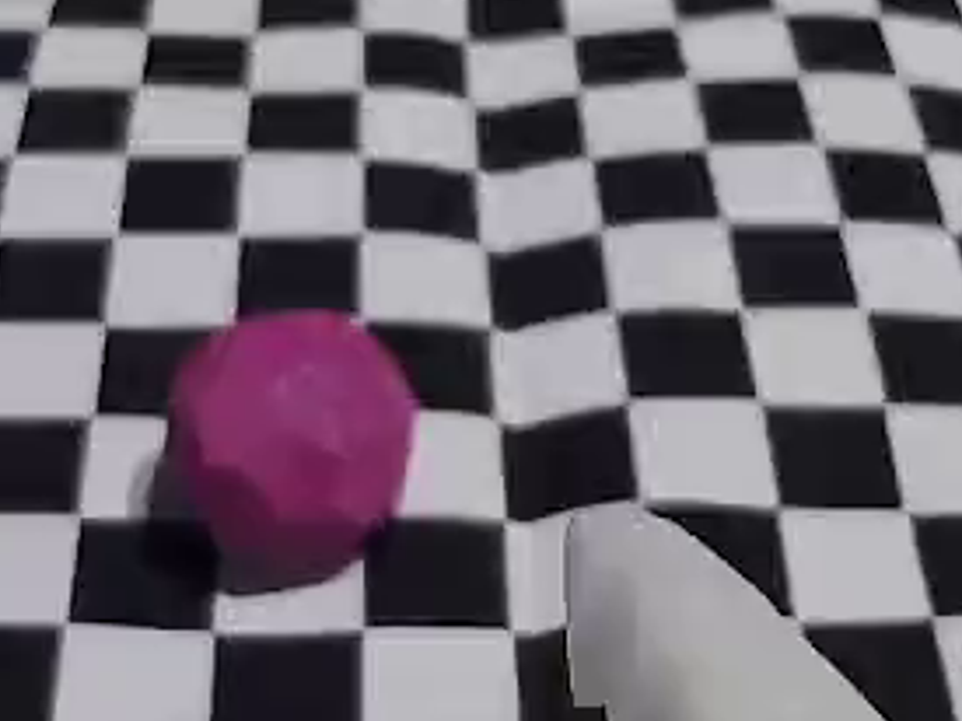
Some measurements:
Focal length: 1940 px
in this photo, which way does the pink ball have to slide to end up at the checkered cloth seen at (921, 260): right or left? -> right
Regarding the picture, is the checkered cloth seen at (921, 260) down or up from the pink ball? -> up
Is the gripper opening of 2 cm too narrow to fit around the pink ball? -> yes
